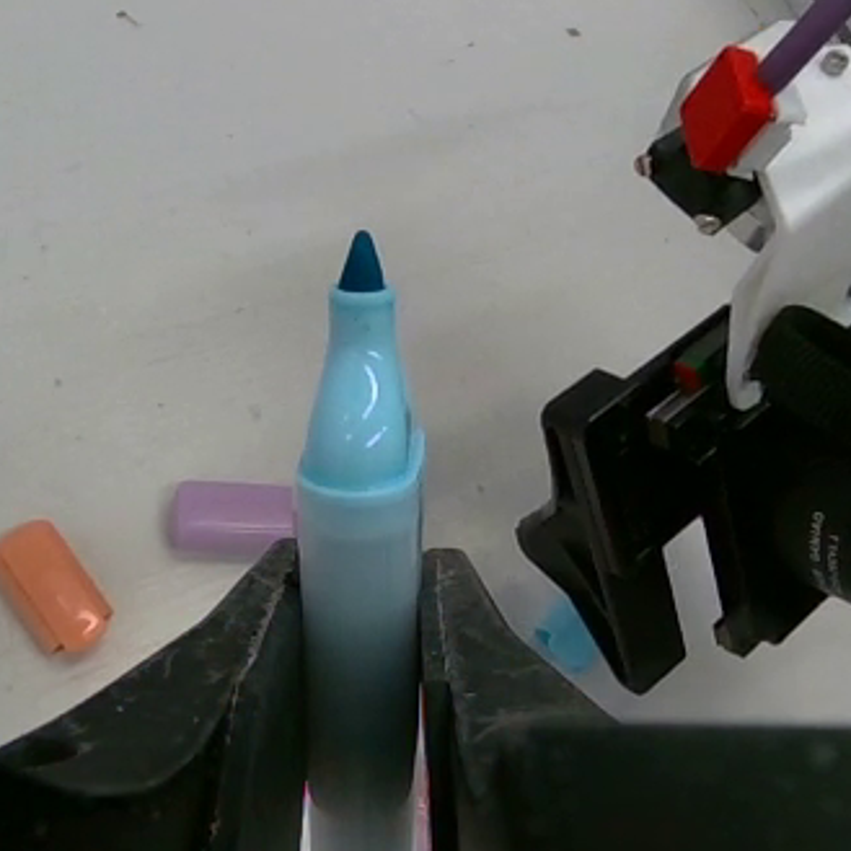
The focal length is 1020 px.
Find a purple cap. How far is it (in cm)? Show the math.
Pixel: (215, 521)
Edges: (229, 557), (233, 484)
Size in the image = sqrt((233 - 229)**2 + (557 - 484)**2) = 73 px
Actual size ~ 2.4 cm
Distance from the camera = focal length * actual size / size in the image = 1020 * 2.4 / 73 = 33.5 cm
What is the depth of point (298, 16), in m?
0.439
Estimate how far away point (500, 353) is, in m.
0.410
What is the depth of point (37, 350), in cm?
35.7
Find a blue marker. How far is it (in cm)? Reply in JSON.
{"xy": [366, 446], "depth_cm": 11.2}
